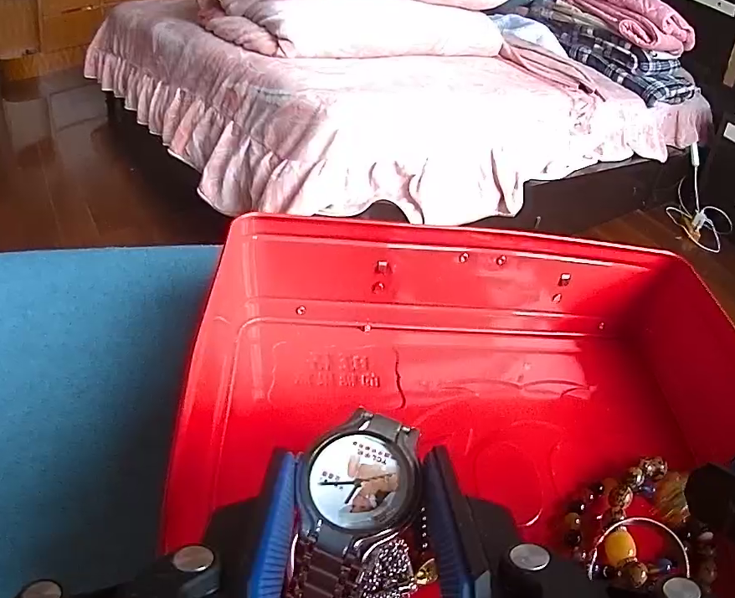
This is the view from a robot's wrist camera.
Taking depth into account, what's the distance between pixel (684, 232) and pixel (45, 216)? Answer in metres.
2.127
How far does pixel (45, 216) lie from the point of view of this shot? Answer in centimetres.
128.7
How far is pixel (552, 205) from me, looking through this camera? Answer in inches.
48.0
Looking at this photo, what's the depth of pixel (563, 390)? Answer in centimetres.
25.5
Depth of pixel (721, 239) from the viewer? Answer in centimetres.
162.2
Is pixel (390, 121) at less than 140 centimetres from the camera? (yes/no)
yes
